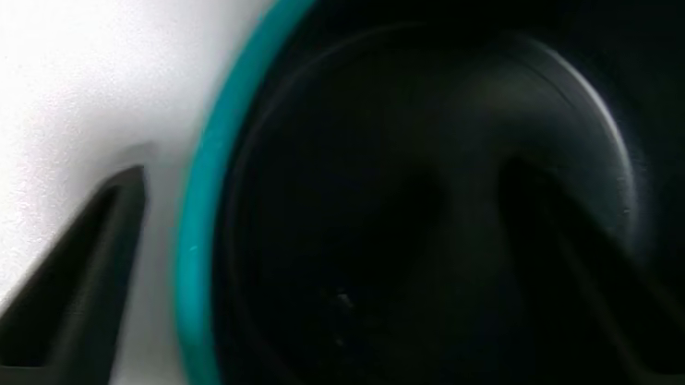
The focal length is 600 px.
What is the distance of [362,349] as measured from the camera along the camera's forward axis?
0.146m

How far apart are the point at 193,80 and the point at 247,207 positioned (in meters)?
0.032

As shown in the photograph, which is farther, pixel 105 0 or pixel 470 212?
pixel 470 212

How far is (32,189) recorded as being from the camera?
0.418 feet

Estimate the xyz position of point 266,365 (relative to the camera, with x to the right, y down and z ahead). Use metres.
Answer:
(-0.018, 0.040, 0.138)

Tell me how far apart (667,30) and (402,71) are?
0.196 feet

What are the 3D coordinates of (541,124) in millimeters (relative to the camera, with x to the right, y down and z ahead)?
(48, -17, 156)

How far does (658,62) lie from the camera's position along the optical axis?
15.4cm

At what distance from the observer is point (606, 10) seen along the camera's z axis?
5.74 inches

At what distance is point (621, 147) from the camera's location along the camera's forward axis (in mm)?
162

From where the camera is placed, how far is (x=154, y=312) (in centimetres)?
13.5

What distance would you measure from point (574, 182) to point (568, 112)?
1.8 cm

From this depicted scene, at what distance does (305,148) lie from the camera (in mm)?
142

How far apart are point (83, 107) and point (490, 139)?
9.7 cm

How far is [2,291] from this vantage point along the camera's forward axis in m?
0.126

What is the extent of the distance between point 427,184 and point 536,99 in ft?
0.114

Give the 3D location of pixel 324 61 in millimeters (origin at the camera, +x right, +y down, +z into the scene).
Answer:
(-5, -31, 142)

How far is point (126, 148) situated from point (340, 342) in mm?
68

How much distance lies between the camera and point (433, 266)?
15.1cm
